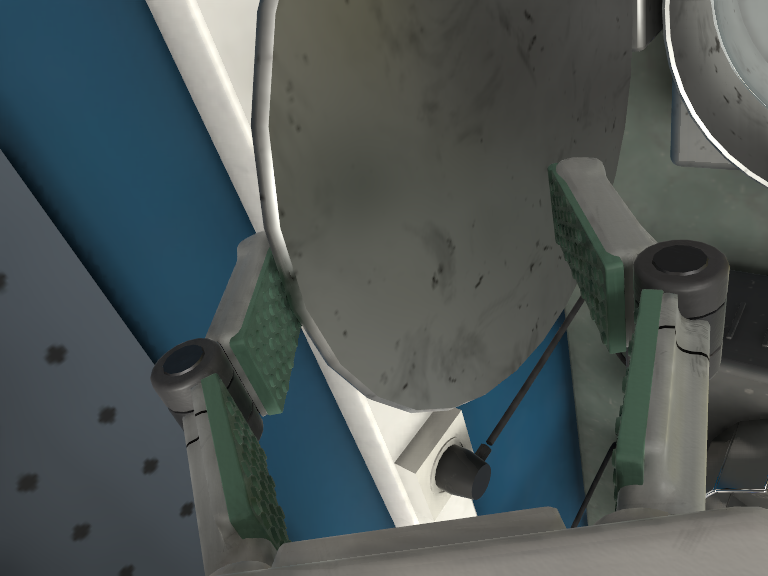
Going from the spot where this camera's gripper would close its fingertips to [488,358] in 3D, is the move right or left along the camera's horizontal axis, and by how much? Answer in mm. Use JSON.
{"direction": "right", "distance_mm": 32}

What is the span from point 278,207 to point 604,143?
18.8cm

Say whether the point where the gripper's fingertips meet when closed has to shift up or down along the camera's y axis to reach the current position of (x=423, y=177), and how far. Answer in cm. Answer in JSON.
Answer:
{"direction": "up", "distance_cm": 2.3}

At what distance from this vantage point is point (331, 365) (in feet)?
0.543

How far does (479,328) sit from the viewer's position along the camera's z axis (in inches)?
8.66

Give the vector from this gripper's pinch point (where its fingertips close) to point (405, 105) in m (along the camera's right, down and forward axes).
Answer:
(-0.004, -0.041, 0.003)

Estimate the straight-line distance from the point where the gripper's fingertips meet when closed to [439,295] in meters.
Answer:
0.040

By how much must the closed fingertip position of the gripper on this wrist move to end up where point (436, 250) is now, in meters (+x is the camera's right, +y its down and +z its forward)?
(0.007, -0.002, 0.030)

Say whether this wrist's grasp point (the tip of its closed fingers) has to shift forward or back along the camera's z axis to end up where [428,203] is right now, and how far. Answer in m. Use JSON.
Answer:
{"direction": "forward", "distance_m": 0.021}

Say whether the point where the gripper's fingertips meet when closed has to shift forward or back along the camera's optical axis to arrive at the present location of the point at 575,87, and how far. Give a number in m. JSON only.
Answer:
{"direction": "forward", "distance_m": 0.075}

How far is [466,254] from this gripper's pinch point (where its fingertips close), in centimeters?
4.8

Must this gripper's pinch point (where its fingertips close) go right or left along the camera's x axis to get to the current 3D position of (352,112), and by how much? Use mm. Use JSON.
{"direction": "left", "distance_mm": 18}

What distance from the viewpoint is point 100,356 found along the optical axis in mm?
258

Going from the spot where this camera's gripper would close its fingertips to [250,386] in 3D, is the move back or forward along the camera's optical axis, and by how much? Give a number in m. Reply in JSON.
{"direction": "back", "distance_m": 0.024}

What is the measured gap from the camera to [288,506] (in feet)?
1.308

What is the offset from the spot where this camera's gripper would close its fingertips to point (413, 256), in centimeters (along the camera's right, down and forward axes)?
(-0.1, 0.1, 2.2)

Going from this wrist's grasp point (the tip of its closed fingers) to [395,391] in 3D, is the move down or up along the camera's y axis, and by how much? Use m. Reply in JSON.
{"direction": "down", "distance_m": 0.045}

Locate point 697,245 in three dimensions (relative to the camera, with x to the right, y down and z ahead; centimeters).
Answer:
(5.9, -0.8, 10.8)

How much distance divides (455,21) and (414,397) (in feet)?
0.394
